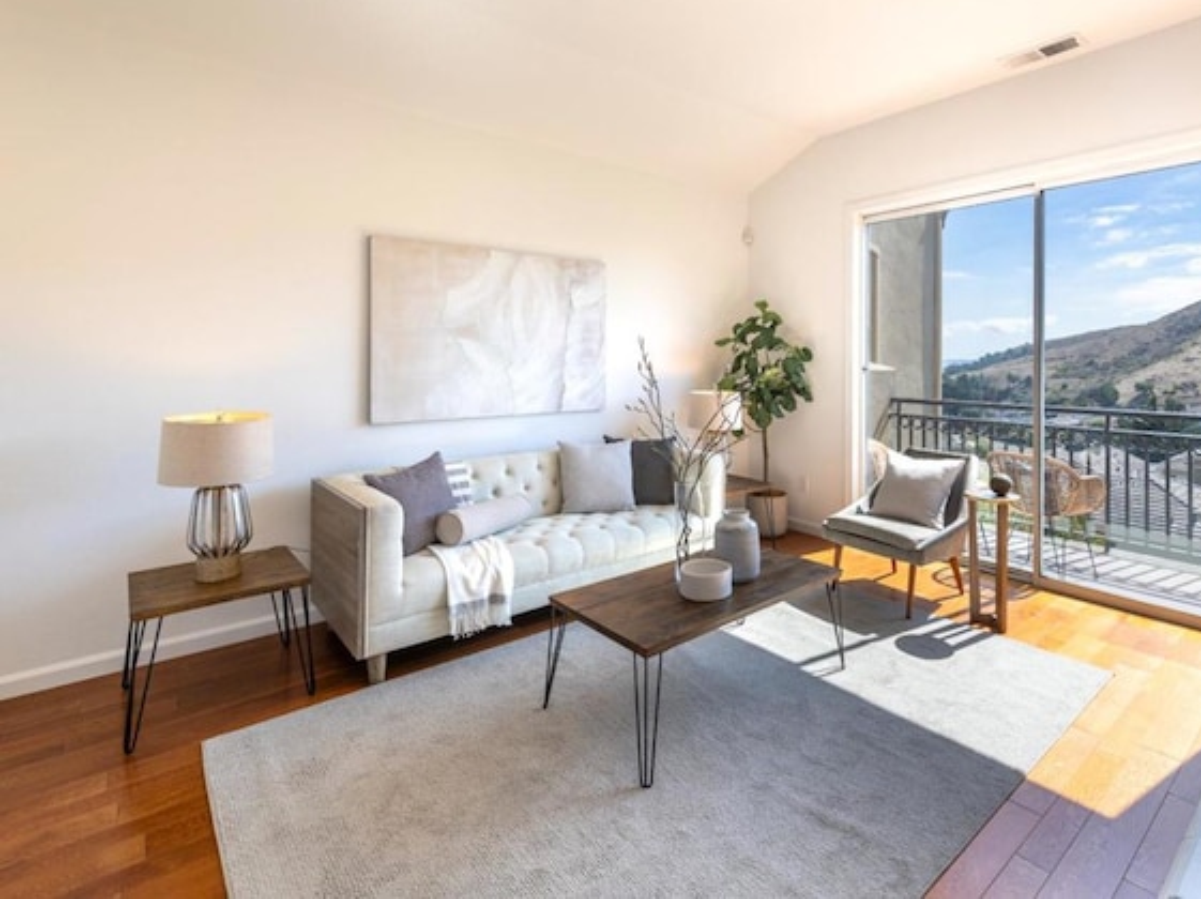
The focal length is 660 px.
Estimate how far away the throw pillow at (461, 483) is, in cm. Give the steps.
Edge pixels: (456, 462), (465, 504)
Actual span: about 23.1 cm
Span in the image = sqrt((465 - 456)^2 + (504 - 462)^2) = 43 px
Depth = focal length * actual span / span in the image = 660 * 23.1 / 43 = 354.6 cm
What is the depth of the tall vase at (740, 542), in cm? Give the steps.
Edge pixels: (735, 508), (739, 584)
Actual span: about 30.4 cm
Span in the image = sqrt((739 - 735)^2 + (584 - 508)^2) = 76 px
Depth = focal length * actual span / span in the image = 660 * 30.4 / 76 = 264.0 cm
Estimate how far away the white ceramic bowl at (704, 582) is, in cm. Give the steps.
Edge pixels: (677, 579), (732, 579)
Actual span: about 20.5 cm
Span in the image = 732 - 677 = 55 px
Depth = focal length * actual span / span in the image = 660 * 20.5 / 55 = 246.0 cm
